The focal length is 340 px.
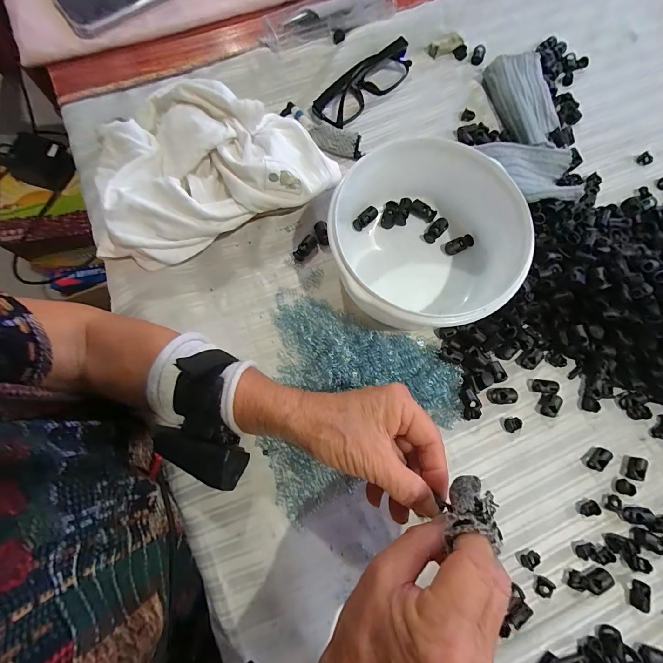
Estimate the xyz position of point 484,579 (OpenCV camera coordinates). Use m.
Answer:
(0.075, 0.123, 0.168)

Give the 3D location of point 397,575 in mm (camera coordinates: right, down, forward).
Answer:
(36, 135, 188)

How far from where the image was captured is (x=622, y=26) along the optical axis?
17.10 inches

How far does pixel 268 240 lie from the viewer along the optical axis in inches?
13.72

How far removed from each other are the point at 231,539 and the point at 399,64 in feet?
1.719

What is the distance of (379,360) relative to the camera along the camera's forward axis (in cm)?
29.9

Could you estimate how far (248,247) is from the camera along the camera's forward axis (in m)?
0.345

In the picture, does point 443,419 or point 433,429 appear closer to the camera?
point 433,429

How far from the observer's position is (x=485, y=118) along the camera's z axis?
1.284 ft

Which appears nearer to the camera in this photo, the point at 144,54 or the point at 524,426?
the point at 524,426

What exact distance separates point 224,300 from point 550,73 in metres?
0.457

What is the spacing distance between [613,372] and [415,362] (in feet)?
0.599

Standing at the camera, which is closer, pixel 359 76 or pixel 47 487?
pixel 47 487

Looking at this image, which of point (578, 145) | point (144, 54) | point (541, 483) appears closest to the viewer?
point (541, 483)

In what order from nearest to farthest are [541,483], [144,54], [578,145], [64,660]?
[64,660]
[541,483]
[578,145]
[144,54]

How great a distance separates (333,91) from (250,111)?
0.108 meters

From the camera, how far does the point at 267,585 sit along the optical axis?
0.267 metres

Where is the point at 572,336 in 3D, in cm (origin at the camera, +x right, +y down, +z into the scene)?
(22.3, 0.5, 31.4)

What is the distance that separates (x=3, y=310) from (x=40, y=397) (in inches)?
2.52

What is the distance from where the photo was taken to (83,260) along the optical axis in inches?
27.46

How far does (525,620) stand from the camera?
0.267 meters

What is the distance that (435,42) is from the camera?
1.344 ft

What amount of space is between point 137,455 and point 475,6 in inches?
25.41
